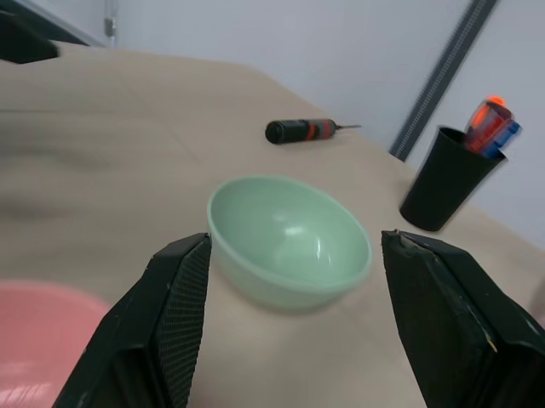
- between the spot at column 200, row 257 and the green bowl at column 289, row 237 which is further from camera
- The green bowl at column 289, row 237.
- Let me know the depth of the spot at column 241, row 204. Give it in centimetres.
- 28.5 cm.
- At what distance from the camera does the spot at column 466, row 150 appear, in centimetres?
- 35.6 cm.
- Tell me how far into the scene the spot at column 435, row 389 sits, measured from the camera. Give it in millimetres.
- 68 mm.
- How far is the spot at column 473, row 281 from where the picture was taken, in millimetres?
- 67 mm.
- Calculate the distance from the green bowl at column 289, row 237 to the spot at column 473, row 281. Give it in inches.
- 9.4 in.
